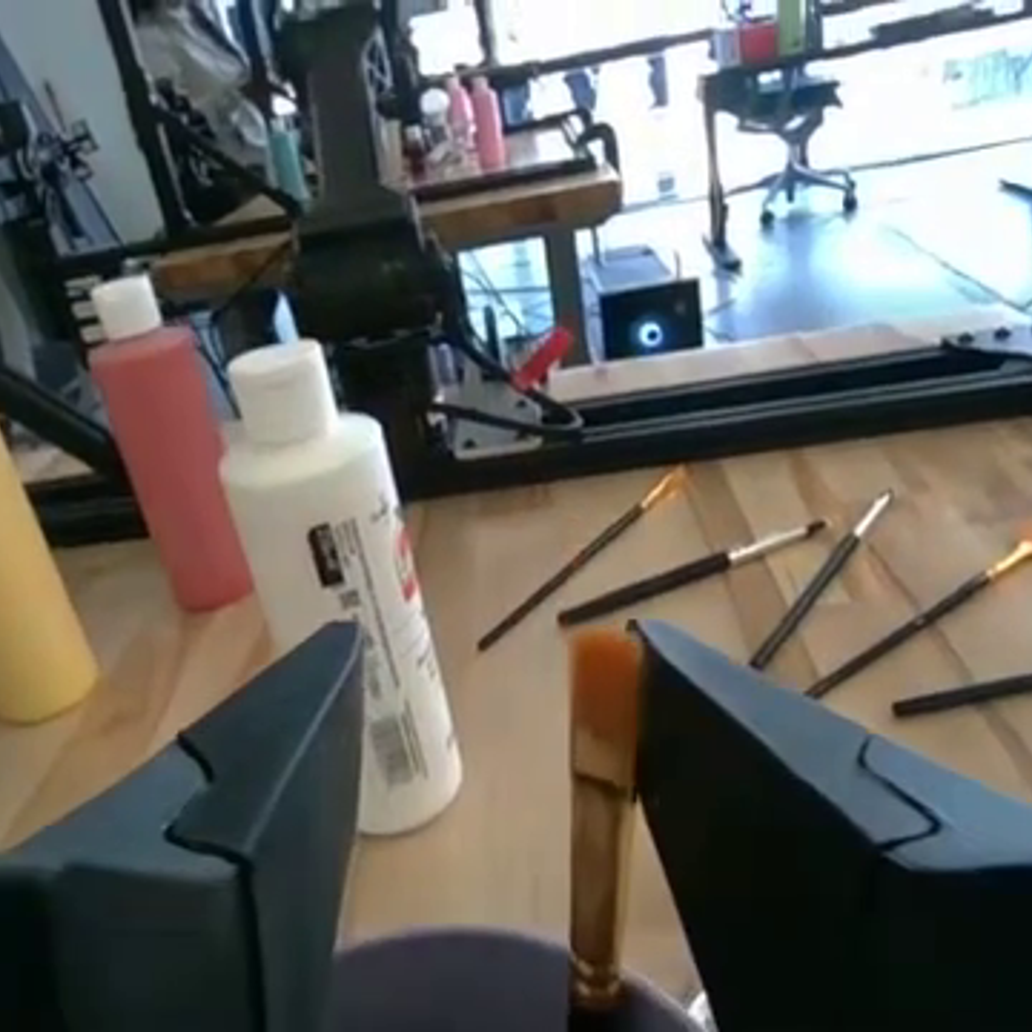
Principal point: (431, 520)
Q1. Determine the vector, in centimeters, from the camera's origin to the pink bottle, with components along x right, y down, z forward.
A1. -12.1, -3.5, 43.4

